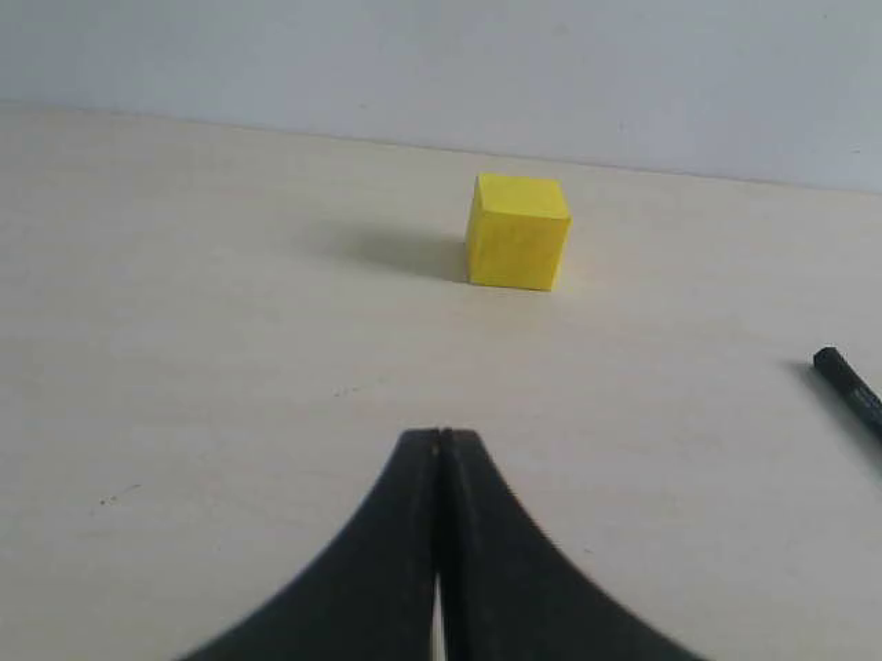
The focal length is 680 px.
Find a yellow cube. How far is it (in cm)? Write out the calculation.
Location: (517, 232)
Endpoints: (513, 287), (524, 176)
Span in the image = √((524 - 513)² + (287 - 176)²) = 112 px
Real span ≈ 7.9 cm
Distance = focal length × real span / span in the image = 680 × 7.9 / 112 = 48.0 cm
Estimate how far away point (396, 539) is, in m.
0.081
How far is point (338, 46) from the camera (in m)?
0.588
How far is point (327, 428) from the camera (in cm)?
35.4
